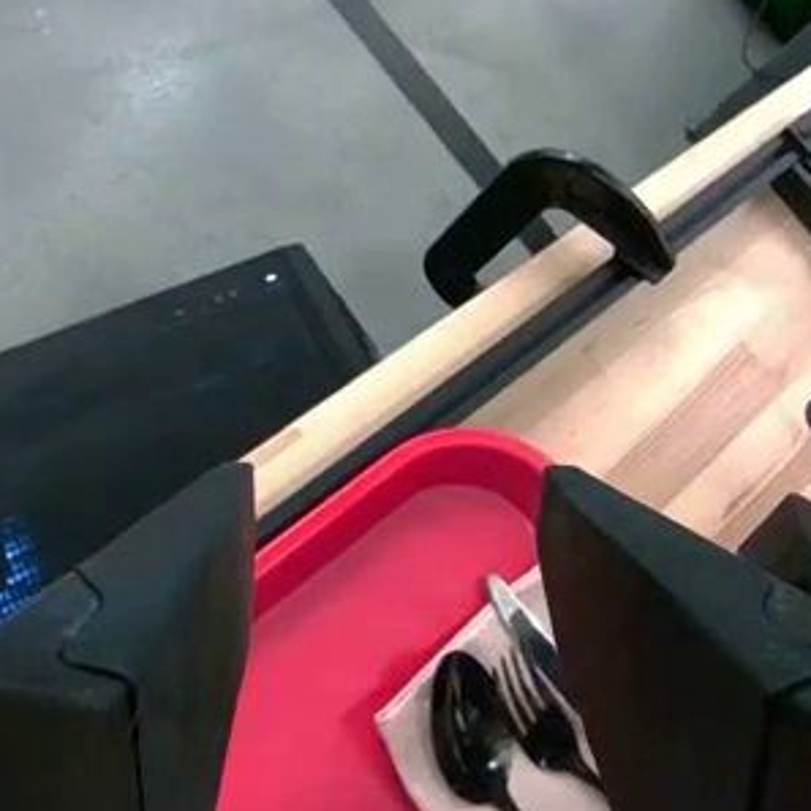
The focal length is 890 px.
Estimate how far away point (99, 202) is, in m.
1.355
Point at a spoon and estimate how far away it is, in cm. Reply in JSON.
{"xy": [472, 727], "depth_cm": 35.1}
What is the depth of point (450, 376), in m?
0.417
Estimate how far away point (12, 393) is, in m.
0.716
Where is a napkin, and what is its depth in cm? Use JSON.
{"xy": [556, 801], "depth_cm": 36.8}
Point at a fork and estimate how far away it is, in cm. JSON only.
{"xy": [537, 714], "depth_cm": 37.7}
